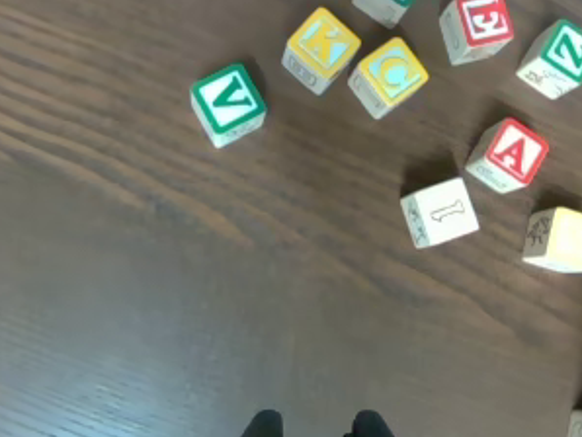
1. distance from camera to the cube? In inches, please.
13.8 in
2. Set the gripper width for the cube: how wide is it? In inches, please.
1.4 in
